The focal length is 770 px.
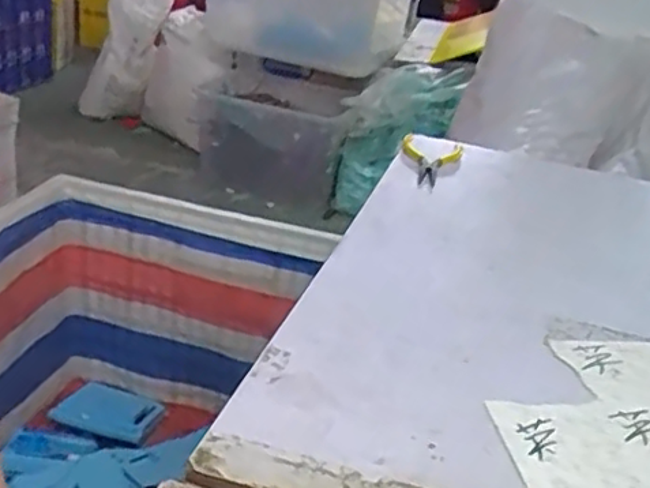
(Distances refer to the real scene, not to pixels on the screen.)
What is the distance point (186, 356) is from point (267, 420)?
3.277ft

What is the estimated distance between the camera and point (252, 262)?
1252mm

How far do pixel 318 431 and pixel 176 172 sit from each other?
2437 millimetres

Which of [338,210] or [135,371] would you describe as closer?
[135,371]

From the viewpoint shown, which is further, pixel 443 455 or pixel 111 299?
pixel 111 299

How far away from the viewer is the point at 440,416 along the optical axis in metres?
0.417

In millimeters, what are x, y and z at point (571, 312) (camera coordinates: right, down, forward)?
(176, 49, 544)

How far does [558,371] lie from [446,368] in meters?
0.073

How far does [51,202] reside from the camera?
128.6cm

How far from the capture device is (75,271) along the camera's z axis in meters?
1.342

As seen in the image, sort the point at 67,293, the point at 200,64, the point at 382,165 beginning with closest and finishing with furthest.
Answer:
the point at 67,293, the point at 382,165, the point at 200,64

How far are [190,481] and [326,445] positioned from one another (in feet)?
0.223

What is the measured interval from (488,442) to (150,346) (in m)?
1.060

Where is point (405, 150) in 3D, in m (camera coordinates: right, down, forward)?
(0.086, -0.100, 0.826)

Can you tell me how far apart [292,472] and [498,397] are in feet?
0.454

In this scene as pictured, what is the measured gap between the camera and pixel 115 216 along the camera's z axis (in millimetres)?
1284

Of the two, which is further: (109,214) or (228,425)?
(109,214)

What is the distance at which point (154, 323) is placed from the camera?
136.1 centimetres

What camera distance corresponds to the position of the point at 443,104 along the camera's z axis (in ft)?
6.819

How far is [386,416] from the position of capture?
41.3cm

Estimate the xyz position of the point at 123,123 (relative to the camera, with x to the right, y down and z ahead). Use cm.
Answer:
(-73.6, -44.1, 286.5)

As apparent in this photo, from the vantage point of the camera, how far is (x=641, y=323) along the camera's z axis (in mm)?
532

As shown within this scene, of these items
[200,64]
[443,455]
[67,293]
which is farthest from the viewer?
[200,64]
